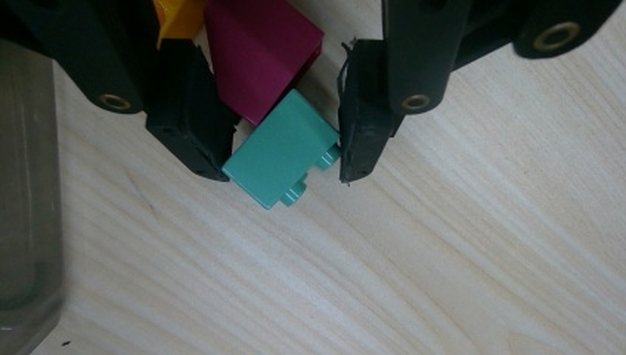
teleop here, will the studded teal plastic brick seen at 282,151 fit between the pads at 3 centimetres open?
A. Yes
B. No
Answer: A
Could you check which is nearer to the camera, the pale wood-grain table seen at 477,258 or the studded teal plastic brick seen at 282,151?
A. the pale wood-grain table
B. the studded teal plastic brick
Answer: B
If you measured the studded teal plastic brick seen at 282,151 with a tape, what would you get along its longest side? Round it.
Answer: 3 centimetres.
